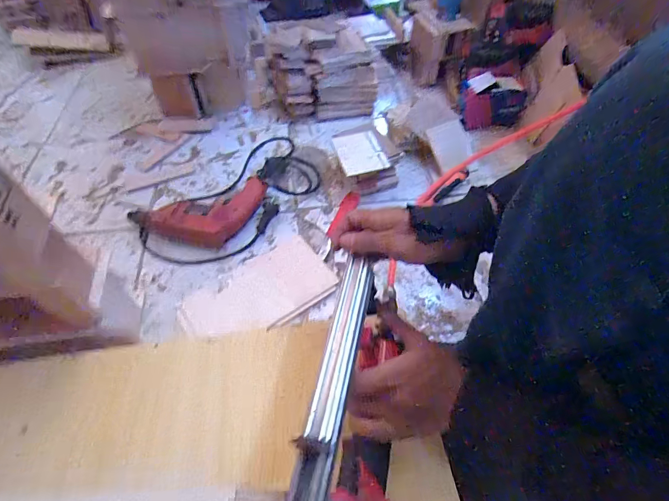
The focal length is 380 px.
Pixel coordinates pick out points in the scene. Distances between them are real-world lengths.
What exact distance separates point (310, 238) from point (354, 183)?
0.157 meters

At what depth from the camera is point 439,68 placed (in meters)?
1.006

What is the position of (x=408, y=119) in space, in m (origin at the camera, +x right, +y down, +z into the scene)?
(0.167, -0.297, 0.856)

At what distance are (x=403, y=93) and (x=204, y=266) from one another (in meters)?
0.706

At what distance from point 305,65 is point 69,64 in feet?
2.433

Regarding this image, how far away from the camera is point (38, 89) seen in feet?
3.340

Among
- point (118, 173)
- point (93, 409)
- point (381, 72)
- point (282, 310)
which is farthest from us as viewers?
point (381, 72)

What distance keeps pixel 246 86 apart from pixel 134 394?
897 millimetres

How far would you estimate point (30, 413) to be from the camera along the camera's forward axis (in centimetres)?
41.6

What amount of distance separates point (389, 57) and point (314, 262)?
2.268 feet

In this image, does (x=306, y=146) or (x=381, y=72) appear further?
(x=381, y=72)

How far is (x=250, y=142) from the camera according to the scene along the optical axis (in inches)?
35.93

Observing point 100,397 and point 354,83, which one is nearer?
point 100,397

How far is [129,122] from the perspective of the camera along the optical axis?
97.7 cm

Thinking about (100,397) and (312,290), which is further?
(312,290)

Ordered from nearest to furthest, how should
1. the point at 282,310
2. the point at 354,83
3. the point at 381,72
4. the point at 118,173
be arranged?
1. the point at 282,310
2. the point at 118,173
3. the point at 354,83
4. the point at 381,72

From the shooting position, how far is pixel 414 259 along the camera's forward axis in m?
0.338

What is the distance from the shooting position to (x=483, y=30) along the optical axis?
0.923m

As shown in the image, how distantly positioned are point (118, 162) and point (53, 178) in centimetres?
14.1

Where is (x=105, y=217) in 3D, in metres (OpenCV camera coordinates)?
(-0.464, -0.068, 0.767)

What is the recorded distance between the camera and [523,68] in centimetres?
91.7

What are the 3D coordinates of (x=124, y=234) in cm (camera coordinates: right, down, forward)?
(-40.9, -3.2, 73.7)

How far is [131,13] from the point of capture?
0.852 metres
